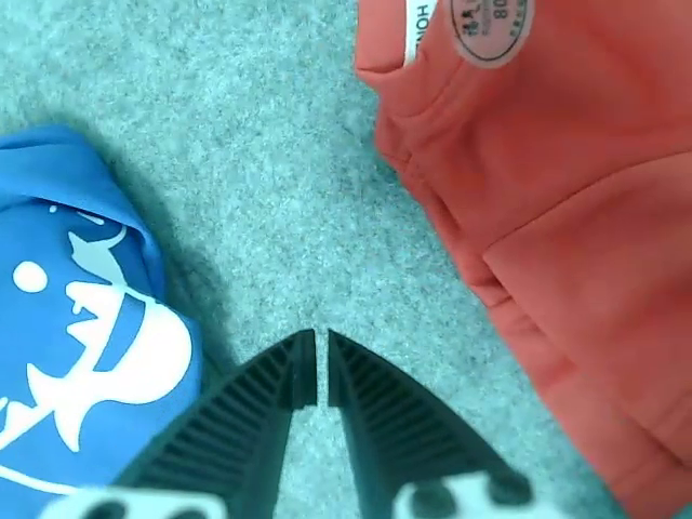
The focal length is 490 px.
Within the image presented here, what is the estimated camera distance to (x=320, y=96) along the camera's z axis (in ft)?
0.630

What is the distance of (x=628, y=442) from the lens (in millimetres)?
173

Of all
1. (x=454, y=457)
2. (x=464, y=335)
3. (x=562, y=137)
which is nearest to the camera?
(x=454, y=457)

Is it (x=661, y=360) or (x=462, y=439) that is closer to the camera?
(x=462, y=439)

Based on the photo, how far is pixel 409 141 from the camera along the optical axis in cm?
16.7

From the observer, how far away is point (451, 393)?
0.629ft

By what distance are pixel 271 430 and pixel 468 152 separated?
0.115 meters

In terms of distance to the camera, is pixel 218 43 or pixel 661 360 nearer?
pixel 661 360

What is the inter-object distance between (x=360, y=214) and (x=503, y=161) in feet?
0.187

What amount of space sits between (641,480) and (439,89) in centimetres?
15.3

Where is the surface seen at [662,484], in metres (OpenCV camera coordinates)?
(0.112, 0.079, 0.171)

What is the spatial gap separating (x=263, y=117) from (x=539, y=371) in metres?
0.145

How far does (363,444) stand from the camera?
0.092 meters

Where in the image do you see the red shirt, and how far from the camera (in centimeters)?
(563, 216), 16.4 centimeters

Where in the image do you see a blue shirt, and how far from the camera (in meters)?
(75,325), 0.175 meters

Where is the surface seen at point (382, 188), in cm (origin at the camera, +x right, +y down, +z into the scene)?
(1.5, -2.8, 19.1)

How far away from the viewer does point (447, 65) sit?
146 millimetres

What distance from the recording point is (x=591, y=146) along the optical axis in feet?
0.525

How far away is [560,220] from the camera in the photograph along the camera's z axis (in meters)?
0.165
